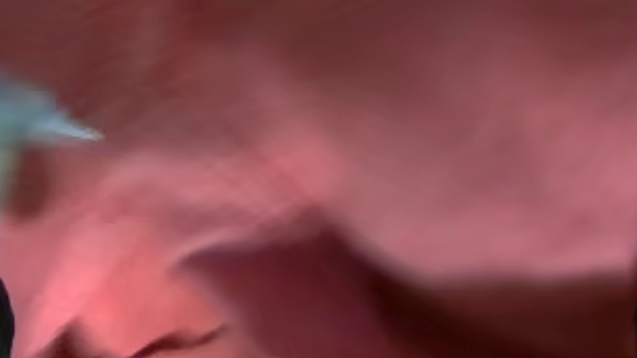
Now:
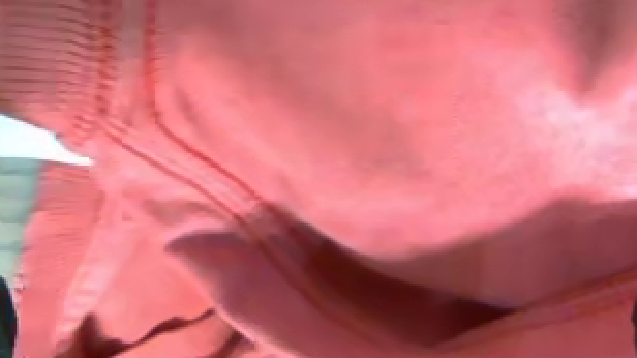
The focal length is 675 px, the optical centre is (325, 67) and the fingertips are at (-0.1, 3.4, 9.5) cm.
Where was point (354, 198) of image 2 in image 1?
[442, 223]
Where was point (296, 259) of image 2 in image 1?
[348, 290]
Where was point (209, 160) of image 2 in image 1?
[257, 153]
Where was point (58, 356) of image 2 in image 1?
out of view
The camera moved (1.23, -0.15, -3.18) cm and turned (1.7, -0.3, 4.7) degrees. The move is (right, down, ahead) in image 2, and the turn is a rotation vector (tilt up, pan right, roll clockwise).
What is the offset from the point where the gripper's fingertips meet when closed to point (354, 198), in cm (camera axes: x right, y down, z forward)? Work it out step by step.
In image 1: (442, 223)
Lens distortion: small
With the camera's turn undone = (442, 223) rotated by (-1.7, 0.3, -4.7) degrees = (460, 234)
Parallax in x = 460 - 354 = 106 px
Pixels from centre = 460 - 325 = 135 px
Depth = (focal length * move right - pixels from centre * move ahead) / parallax = (675 * 1.23 - 135 * (-3.18)) / 106 = (830.25 - (-429.3)) / 106 = 1259.55 / 106 = 11.9 cm
Right of the camera = (x - centre x) * depth / focal length = (354 - 325) * 11.9 / 675 = 0.5 cm
Down from the camera = (y - centre y) * depth / focal length = (198 - 67) * 11.9 / 675 = 2.3 cm
From the fingertips = (right, down, depth) - fingertips = (0.5, 2.3, 11.9) - (-0.1, 3.4, 9.5) = (0.6, -1.1, 2.4) cm
Would closing now pinch that exact spot? no
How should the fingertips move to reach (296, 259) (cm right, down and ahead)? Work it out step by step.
In image 1: (348, 290)
Lens distortion: small
With the camera's turn undone = (348, 290) rotated by (-1.7, 0.3, -4.7) degrees = (371, 310)
Parallax in x = 371 - 296 = 75 px
Pixels from centre = 371 - 325 = 46 px
Depth = (focal length * move right - pixels from centre * move ahead) / parallax = (675 * 1.23 - 46 * (-3.18)) / 75 = (830.25 - (-146.28)) / 75 = 976.53 / 75 = 13.0 cm
Right of the camera = (x - centre x) * depth / focal length = (296 - 325) * 13.0 / 675 = -0.6 cm
Down from the camera = (y - centre y) * depth / focal length = (259 - 67) * 13.0 / 675 = 3.7 cm
From the fingertips = (right, down, depth) - fingertips = (-0.6, 3.7, 13.0) - (-0.1, 3.4, 9.5) = (-0.5, 0.3, 3.5) cm
Would closing now pinch that exact spot? no
